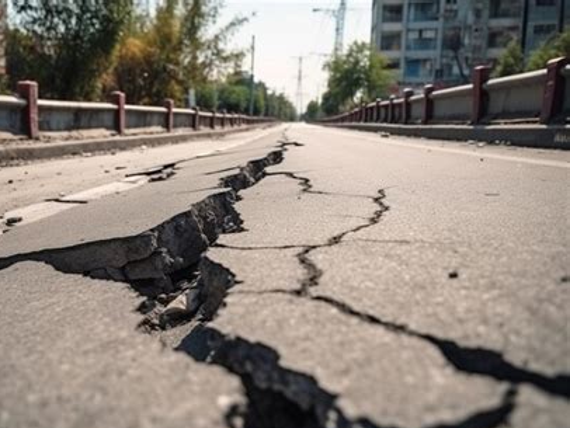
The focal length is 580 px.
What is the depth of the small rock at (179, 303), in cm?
221.5
